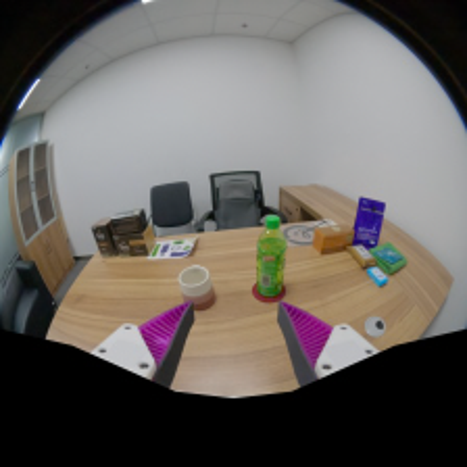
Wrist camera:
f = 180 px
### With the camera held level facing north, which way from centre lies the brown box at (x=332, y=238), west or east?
east

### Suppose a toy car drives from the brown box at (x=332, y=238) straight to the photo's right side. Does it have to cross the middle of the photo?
no

